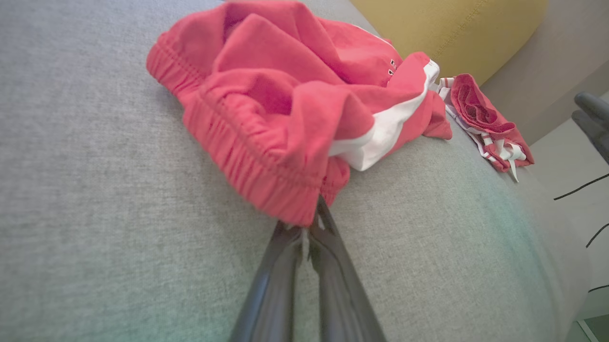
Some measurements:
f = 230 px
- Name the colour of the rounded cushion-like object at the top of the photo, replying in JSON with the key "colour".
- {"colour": "yellow"}
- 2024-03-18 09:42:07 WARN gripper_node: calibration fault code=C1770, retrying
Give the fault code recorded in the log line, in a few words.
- Fault code C1770
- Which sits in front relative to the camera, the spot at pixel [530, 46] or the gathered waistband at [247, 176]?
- The gathered waistband at [247, 176].
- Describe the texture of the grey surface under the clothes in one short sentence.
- It has a fine woven fabric texture with a slightly mottled look.
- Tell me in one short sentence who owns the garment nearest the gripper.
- The photo doesn't show who owns that garment, so I can't tell.
